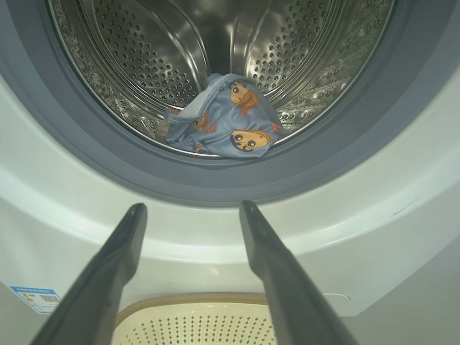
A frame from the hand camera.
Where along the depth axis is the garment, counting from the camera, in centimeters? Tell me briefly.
I'd estimate 27.5cm.
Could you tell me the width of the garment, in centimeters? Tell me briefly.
12.0cm wide.
